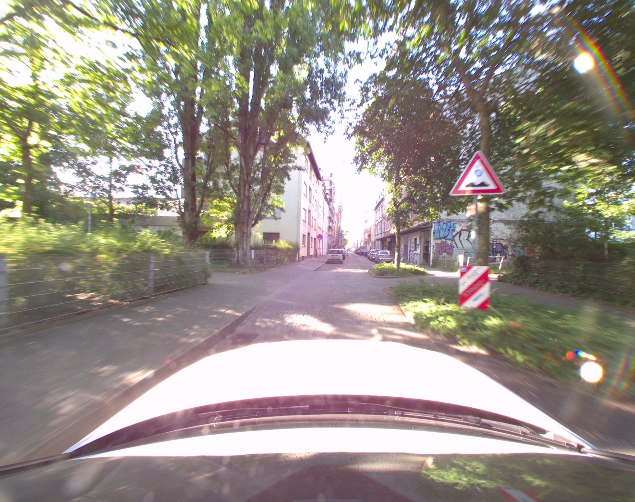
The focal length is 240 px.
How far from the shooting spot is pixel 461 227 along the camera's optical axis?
2019cm

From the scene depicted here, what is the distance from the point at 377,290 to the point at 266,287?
12.5 feet

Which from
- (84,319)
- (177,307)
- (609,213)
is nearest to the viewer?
(84,319)

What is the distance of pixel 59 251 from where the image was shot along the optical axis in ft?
13.5

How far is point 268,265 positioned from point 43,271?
1071 cm

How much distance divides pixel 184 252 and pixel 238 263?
7070mm

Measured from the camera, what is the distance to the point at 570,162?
11.5 ft

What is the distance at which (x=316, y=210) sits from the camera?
1428 inches

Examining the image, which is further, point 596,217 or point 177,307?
point 596,217

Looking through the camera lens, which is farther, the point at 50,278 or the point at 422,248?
the point at 422,248

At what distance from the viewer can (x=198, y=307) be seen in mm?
5297

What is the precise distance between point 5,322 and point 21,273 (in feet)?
2.47

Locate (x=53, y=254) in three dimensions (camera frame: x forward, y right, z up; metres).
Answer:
(4.08, -4.60, -0.08)

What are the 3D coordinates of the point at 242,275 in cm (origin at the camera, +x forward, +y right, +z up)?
(1108, -372, -120)

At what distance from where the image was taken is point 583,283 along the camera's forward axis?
755 centimetres

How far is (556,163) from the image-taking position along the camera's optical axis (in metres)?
4.26

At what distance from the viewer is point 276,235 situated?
2402 centimetres

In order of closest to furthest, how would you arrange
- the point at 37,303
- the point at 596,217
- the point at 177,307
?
the point at 37,303, the point at 177,307, the point at 596,217

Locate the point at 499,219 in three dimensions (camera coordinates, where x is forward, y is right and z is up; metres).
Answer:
(19.85, 14.82, 2.50)

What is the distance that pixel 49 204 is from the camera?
14916 mm

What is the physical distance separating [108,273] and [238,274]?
20.8ft

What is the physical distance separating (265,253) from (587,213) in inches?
888
